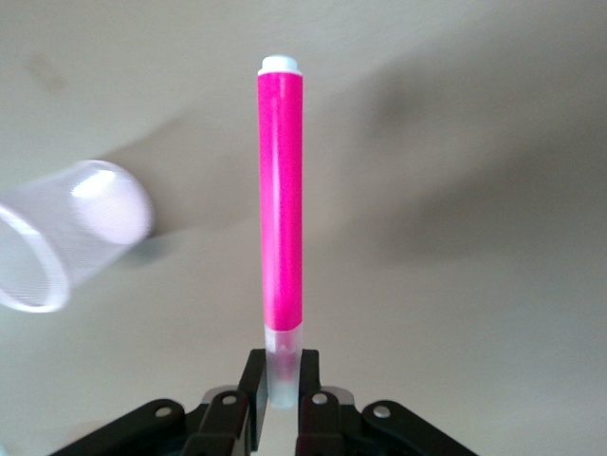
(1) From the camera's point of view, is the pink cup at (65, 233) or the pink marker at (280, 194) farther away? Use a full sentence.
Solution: Of the pink marker at (280, 194) and the pink cup at (65, 233), the one with the larger depth is the pink cup.
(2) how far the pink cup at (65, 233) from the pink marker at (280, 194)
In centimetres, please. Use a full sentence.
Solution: The distance separating the pink cup at (65, 233) and the pink marker at (280, 194) is roughly 20 cm.
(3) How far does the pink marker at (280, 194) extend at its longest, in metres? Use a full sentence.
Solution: End to end, the pink marker at (280, 194) spans about 0.13 m.
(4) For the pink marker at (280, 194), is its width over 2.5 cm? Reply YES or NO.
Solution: NO
